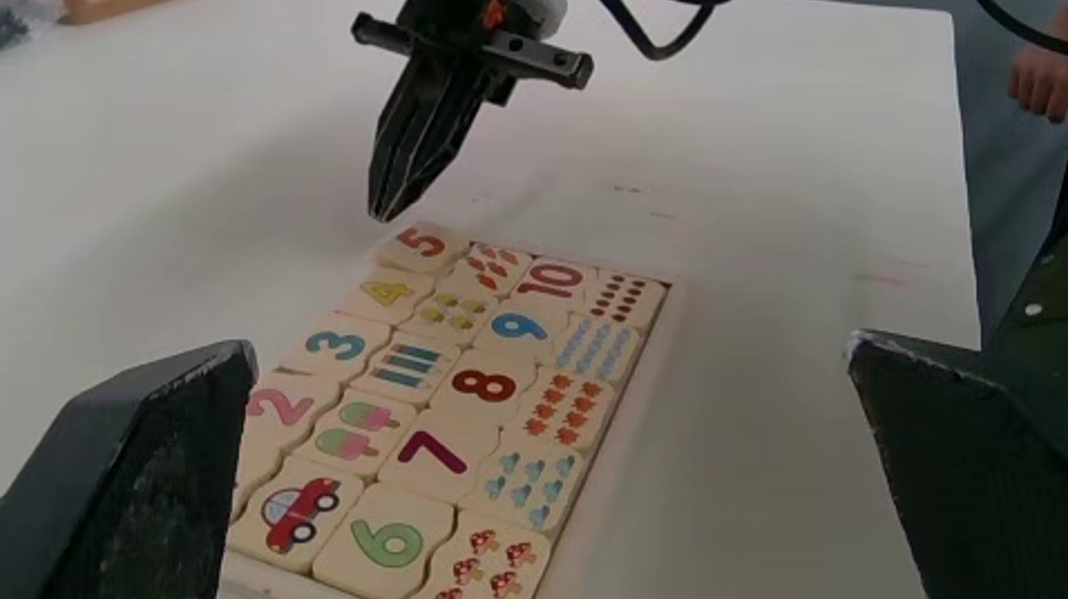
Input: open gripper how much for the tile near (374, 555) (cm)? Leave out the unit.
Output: 2.6
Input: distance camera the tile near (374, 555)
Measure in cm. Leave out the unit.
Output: 22.9
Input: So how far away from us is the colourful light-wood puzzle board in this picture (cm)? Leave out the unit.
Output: 26.7
